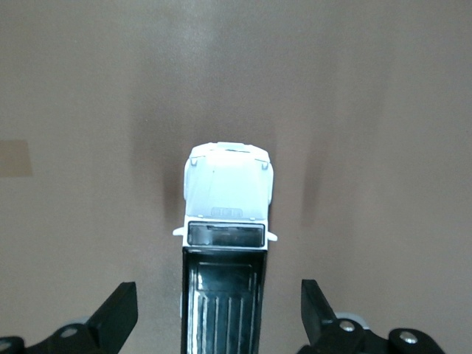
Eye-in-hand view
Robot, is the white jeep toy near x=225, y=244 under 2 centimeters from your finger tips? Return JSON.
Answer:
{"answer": false}
